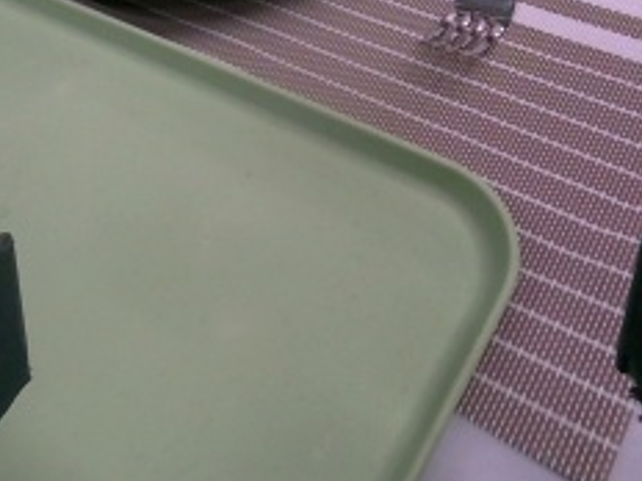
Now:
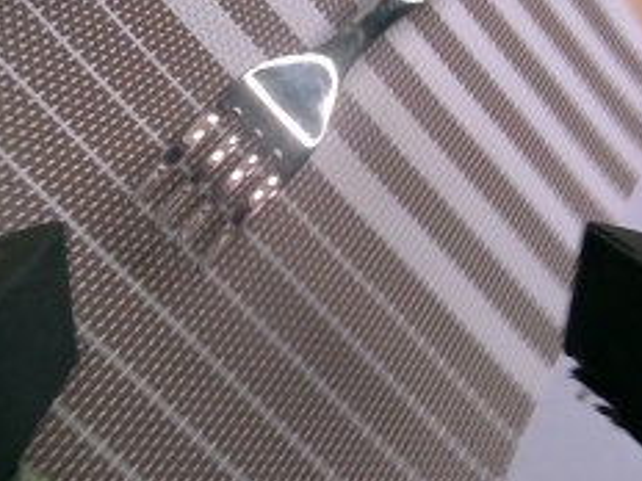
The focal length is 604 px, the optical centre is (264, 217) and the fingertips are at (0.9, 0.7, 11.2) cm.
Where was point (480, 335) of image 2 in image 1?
out of view
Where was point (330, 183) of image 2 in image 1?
[531, 27]
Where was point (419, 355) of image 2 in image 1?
[631, 91]
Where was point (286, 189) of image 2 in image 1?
[503, 37]
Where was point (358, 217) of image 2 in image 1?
[558, 37]
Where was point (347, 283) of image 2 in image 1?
[561, 67]
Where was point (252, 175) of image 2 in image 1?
[479, 36]
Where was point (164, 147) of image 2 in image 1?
[428, 40]
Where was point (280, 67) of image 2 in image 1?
out of view
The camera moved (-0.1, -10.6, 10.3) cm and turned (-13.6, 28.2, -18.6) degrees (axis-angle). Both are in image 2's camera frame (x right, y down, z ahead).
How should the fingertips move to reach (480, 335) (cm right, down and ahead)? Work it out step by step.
In image 1: out of view, so can't triangulate
Depth by eye ≈ 15.0 cm
Right of the camera = (x − centre x) × depth / focal length = (480 − 264) × 15.0 / 604 = 5.4 cm
Down from the camera = (y − centre y) × depth / focal length = (335 − 217) × 15.0 / 604 = 2.9 cm
Offset = (right, down, depth) − fingertips = (5.4, 2.9, 15.0) − (0.9, 0.7, 11.2) = (4.5, 2.2, 3.8) cm
Between the fingers? no
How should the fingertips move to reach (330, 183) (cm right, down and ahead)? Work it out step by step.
In image 1: (531, 27)
Lens distortion: small
Corrected for the turn = (531, 27) rotated by (13.6, -28.2, 18.6) degrees = (298, -64)
Parallax in y = -64 − 183 = -247 px
Pixels from centre = -64 − 217 = -281 px
Depth = (focal length × move down − pixels from centre × move ahead) / parallax = (604 × (-10.6) − (-281) × 10.3) / (-247) = (-6402.4 − (-2894.3)) / (-247) = -3508.1 / (-247) = 14.2 cm
Right of the camera = (x − centre x) × depth / focal length = (330 − 264) × 14.2 / 604 = 1.6 cm
Down from the camera = (y − centre y) × depth / focal length = (183 − 217) × 14.2 / 604 = -0.8 cm
Offset = (right, down, depth) − fingertips = (1.6, -0.8, 14.2) − (0.9, 0.7, 11.2) = (0.7, -1.5, 3.0) cm
Between the fingers? no
